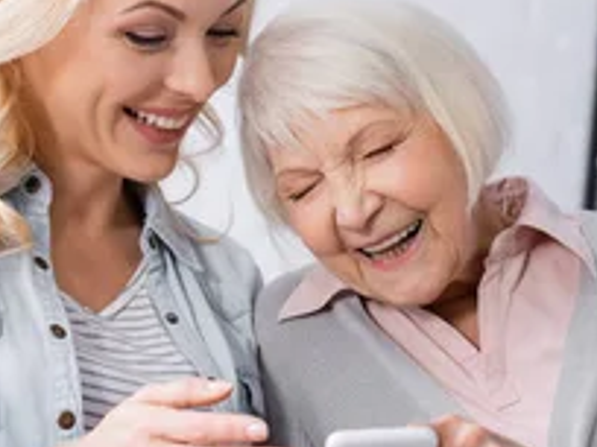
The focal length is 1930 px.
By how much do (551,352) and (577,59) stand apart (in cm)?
178

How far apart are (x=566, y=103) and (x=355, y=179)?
1.81m

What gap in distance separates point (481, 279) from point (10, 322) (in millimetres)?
479

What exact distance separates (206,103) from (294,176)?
115mm

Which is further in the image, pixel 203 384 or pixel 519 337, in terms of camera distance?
pixel 519 337

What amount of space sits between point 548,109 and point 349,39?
179cm

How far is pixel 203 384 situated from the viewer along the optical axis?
1.41 meters

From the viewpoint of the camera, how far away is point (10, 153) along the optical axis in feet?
5.70

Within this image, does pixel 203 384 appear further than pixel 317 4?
No

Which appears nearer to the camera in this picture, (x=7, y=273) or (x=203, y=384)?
(x=203, y=384)

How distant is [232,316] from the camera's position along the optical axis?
6.28 feet

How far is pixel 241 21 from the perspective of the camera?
5.99ft

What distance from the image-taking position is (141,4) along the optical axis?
1.70 meters

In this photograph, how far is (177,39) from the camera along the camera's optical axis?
174 cm

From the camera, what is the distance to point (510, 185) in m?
1.98

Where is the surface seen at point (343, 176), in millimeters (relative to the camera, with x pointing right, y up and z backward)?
(42, 43, -1794)

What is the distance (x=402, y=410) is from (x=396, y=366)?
5 cm

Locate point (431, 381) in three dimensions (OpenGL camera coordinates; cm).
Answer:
(13, -15, -184)

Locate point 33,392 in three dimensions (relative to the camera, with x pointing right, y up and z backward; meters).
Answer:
(-0.23, -0.15, -1.67)

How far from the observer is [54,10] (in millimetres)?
1681

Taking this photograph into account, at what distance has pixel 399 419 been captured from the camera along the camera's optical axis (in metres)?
1.82
